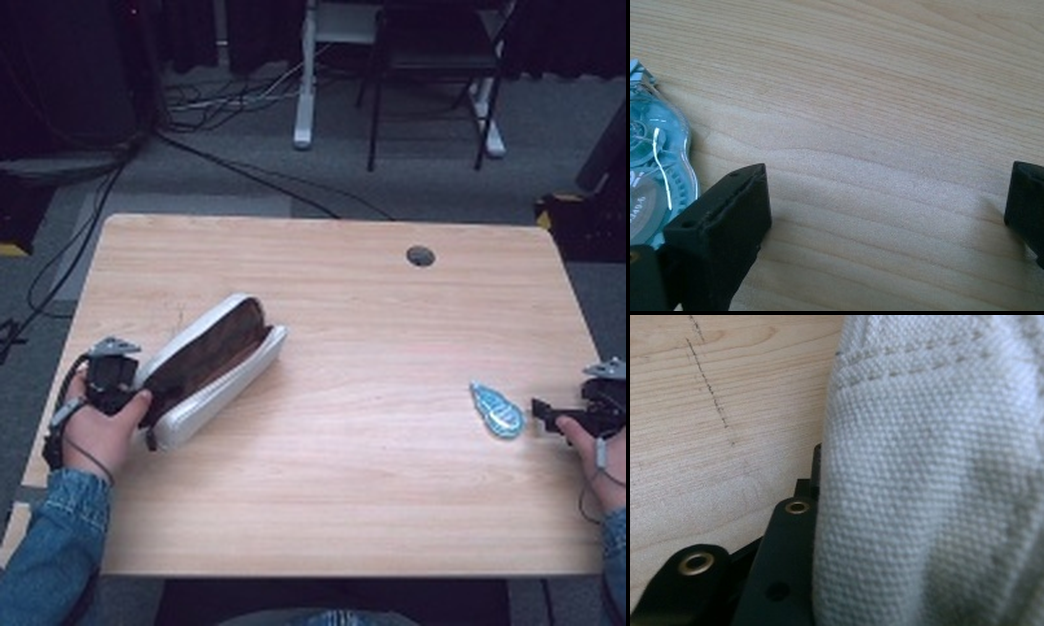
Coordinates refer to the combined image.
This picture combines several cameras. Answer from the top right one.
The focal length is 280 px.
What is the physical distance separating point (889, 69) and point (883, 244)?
0.271ft

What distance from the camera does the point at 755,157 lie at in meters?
0.12

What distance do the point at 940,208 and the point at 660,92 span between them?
0.14m

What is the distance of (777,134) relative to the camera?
123 millimetres

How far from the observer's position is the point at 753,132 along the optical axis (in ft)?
0.41

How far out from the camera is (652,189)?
100 mm

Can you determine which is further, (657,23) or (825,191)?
(657,23)

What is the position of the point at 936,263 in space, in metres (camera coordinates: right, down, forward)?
(0.034, 0.037, 0.094)

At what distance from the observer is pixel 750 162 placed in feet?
0.39

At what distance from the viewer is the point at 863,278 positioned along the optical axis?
0.09 meters

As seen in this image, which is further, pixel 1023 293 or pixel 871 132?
pixel 871 132

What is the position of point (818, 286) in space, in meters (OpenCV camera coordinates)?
(-0.006, 0.043, 0.095)

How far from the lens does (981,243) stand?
0.10 m

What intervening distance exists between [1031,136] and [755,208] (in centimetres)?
11.2

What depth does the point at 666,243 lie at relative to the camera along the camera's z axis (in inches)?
2.31

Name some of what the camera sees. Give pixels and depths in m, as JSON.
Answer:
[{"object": "dispenser", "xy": [634, 170], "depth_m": 0.101}]

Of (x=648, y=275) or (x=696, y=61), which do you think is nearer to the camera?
(x=648, y=275)

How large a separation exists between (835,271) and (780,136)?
0.06 m
